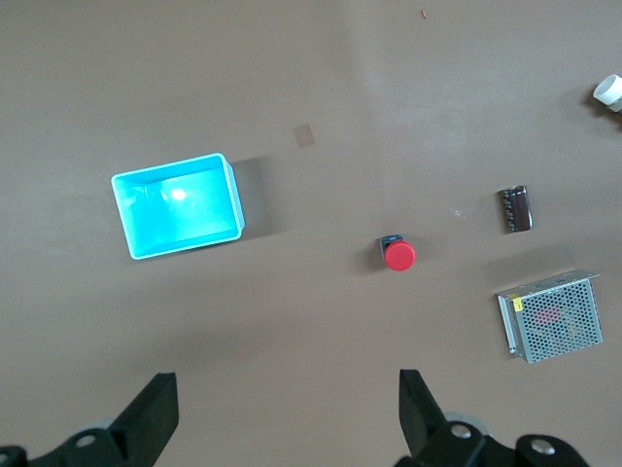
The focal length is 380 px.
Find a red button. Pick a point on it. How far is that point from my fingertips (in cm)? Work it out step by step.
Where the fingertips would meet: pixel (290, 380), depth ≈ 16.4 cm
Red button: pixel (400, 255), depth ≈ 48.2 cm
Forward = object depth − fingertip depth = 48.2 − 16.4 = 31.8 cm
Right of the fingertips ≈ 12.1 cm
Down from the fingertips ≈ -4.0 cm
Straight-line distance = √(forward² + right² + down²) = √(31.8² + 12.1² + (-4.0)²) = 34.3 cm
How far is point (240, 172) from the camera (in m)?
0.533
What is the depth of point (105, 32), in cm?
50.7
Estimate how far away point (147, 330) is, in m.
0.562
